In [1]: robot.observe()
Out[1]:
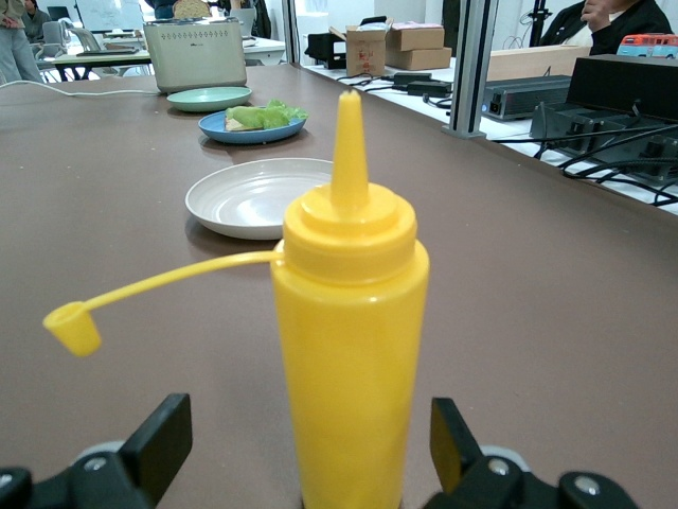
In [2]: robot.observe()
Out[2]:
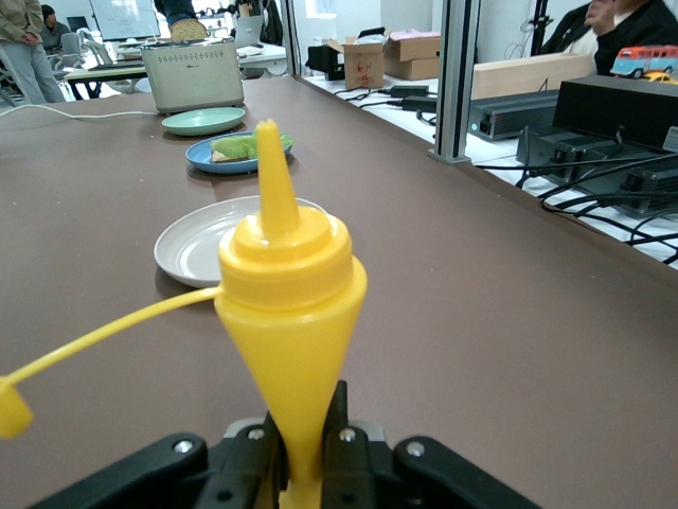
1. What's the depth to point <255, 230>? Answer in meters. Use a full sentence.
The estimated depth of point <255, 230> from the camera is 0.097 m.
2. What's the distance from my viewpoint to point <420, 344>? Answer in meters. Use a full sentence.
Point <420, 344> sits 0.337 m from the camera.
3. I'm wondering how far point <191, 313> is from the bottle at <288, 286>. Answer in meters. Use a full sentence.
The estimated distance from point <191, 313> to the bottle at <288, 286> is 0.328 m.
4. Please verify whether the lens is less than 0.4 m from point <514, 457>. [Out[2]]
Yes
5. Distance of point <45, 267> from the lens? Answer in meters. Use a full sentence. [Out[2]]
The photo places point <45, 267> at a depth of 0.477 m.
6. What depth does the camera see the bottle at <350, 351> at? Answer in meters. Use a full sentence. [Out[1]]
Measured from the camera, the bottle at <350, 351> is 0.114 m away.
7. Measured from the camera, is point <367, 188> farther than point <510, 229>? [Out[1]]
No
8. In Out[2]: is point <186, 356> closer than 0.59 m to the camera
Yes
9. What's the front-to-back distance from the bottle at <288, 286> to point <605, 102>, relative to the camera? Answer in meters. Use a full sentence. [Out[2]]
The additional distance from the camera to point <605, 102>, beyond the bottle at <288, 286>, is 0.496 m.
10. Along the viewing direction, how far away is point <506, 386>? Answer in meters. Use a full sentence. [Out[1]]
The camera sees point <506, 386> at a depth of 0.249 m.
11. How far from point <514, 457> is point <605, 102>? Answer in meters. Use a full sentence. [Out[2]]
The distance of point <605, 102> from point <514, 457> is about 0.558 m.
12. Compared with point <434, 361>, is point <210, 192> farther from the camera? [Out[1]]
Yes
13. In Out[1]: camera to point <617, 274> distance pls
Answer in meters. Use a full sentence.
The camera is separated from point <617, 274> by 0.348 m.
